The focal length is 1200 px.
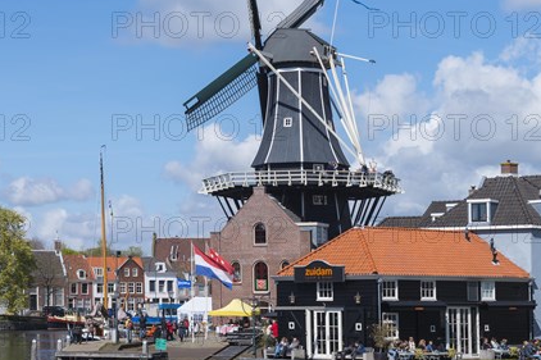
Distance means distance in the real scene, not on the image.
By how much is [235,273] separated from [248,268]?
42.2 inches

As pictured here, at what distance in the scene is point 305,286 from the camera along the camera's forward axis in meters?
58.2

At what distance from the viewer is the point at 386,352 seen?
5451 centimetres

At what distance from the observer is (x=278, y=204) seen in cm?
7676

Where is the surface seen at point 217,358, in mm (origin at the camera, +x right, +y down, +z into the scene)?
(-2701, 9043, 60835)

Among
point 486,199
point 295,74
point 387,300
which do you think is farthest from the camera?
point 295,74

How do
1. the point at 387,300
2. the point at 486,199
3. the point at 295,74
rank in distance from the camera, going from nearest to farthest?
1. the point at 387,300
2. the point at 486,199
3. the point at 295,74

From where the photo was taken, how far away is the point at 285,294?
59.1 metres

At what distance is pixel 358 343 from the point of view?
5515 centimetres

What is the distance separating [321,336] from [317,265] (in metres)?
3.40

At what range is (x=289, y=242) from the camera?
250 ft

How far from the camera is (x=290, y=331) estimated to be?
5851cm

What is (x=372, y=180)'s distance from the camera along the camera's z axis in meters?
77.4

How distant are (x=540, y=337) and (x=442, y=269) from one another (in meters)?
8.14

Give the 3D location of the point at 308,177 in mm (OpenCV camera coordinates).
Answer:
(2407, -164, 76352)

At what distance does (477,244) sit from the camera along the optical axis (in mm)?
63792

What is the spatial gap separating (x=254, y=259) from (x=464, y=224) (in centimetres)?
1479

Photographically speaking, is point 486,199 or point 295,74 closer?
point 486,199

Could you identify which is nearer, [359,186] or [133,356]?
[133,356]

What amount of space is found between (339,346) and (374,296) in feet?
10.0

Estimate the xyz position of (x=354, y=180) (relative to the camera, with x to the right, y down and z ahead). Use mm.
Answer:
(5372, -1, 76812)

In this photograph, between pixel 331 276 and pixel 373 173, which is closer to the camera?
pixel 331 276

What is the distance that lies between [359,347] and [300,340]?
14.8ft
